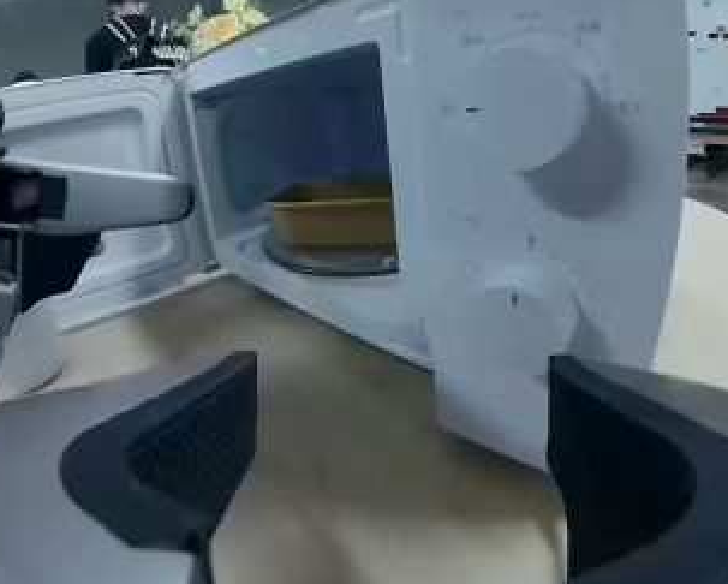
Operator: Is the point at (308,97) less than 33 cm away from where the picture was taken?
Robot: No.
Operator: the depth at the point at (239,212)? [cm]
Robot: 43.0 cm.
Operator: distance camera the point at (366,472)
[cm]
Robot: 20.9 cm.
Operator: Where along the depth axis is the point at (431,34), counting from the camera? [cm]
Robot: 10.7 cm.
